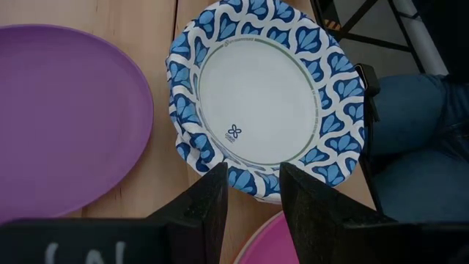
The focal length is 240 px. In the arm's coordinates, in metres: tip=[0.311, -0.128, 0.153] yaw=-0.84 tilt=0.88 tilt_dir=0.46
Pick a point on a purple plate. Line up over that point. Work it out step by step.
Purple plate: pixel (77, 103)
Where the gripper would land: (200, 222)
Error right in the image ≈ -0.141 m
Error up in the image ≈ 0.111 m
Image right, in the arm's axes = (cos(yaw), sin(yaw)) = (cos(-0.84), sin(-0.84)) = (0.667, -0.745)
Image up, in the arm's axes = (-sin(yaw), cos(yaw)) = (0.745, 0.667)
Move = error right × image right + error up × image up = -0.141 × (0.667, -0.745) + 0.111 × (0.745, 0.667) = (-0.011, 0.179) m
Goal = tip + move = (0.311, -0.128) + (-0.011, 0.179) = (0.300, 0.051) m
Distance to move = √((-0.011)² + 0.179²) = 0.179 m
Already lined up (within 0.02 m)? 0.179 ≥ 0.02, so no
